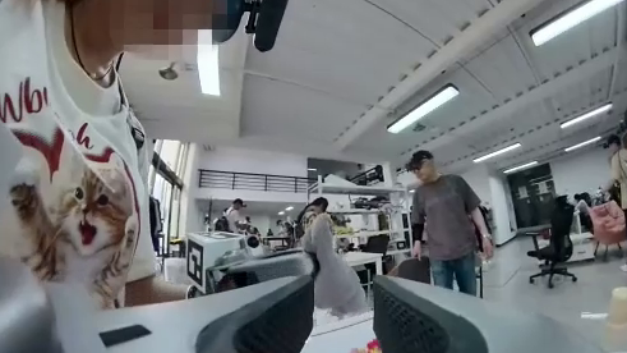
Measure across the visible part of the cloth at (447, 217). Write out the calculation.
Actual size ≈ 48.1 cm
Endpoints: (411, 215), (469, 219)
Size in pixels = √((469 - 411)² + (219 - 215)²) = 58 px
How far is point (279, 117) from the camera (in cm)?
304.4
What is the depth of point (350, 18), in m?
1.500
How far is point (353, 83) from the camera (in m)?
2.415
